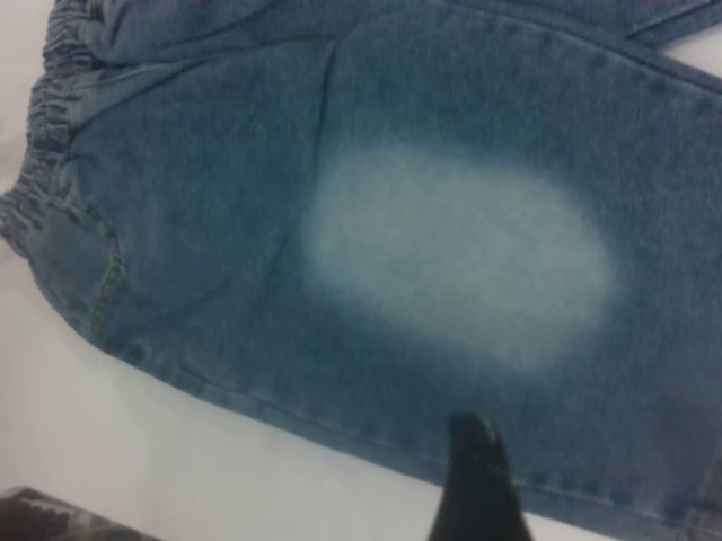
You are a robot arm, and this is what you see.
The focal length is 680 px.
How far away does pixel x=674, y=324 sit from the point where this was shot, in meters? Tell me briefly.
Pixel x=674, y=324 has a depth from the camera of 0.29 meters.
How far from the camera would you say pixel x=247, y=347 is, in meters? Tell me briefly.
The range from the camera to pixel x=247, y=347 is 0.39 meters.
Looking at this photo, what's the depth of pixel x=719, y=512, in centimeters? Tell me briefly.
Pixel x=719, y=512 lies at roughly 12 centimeters from the camera.
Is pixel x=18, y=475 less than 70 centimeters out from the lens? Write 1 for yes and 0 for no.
1
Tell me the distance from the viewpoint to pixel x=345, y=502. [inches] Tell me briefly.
Looking through the camera, pixel x=345, y=502 is about 14 inches away.
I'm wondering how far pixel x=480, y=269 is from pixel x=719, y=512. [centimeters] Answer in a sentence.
Taking depth into account, pixel x=719, y=512 and pixel x=480, y=269 are 21 centimeters apart.
